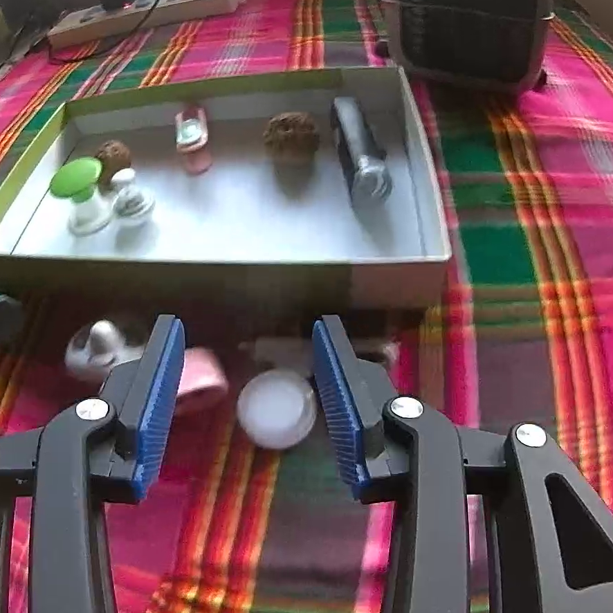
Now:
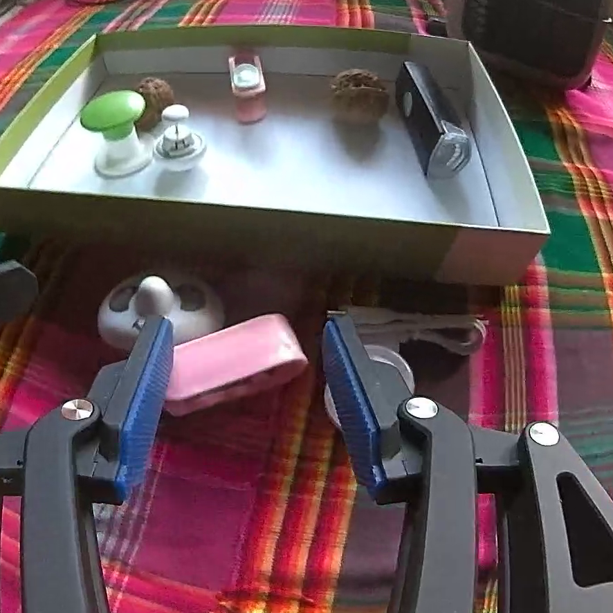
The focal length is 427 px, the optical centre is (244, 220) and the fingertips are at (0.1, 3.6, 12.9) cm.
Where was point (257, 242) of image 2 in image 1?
[195, 287]
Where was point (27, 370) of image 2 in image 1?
[17, 400]
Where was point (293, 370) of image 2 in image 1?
[217, 393]
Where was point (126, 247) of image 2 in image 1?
[90, 296]
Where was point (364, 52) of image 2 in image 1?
[301, 91]
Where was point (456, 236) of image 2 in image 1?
[351, 273]
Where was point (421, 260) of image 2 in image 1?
[331, 294]
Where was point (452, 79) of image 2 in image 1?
[390, 104]
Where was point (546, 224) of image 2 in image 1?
[451, 249]
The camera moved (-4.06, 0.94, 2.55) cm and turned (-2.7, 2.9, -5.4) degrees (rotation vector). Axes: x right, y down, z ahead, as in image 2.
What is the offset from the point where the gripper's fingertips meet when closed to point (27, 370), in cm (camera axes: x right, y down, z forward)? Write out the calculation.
Match in image 1: (17, 400)
Lens distortion: too large to triangulate
Estimated depth ≈ 14.6 cm
Right of the camera ≈ -8.6 cm
Down from the camera ≈ 5.9 cm
Offset = (right, down, depth) − fingertips = (-8.6, 5.9, 14.6) − (0.1, 3.6, 12.9) = (-8.7, 2.3, 1.7) cm
If I closed now, would that point be between the fingertips? no
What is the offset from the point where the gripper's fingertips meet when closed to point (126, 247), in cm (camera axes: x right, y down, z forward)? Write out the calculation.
Match in image 1: (90, 296)
Lens distortion: too large to triangulate
Estimated depth ≈ 17.4 cm
Right of the camera = (x − centre x) × depth / focal length = (126 − 244) × 17.4 / 427 = -4.8 cm
Down from the camera = (y − centre y) × depth / focal length = (247 − 220) × 17.4 / 427 = 1.1 cm
Offset = (right, down, depth) − fingertips = (-4.8, 1.1, 17.4) − (0.1, 3.6, 12.9) = (-4.9, -2.5, 4.5) cm
If I closed now, would that point be between the fingertips? no
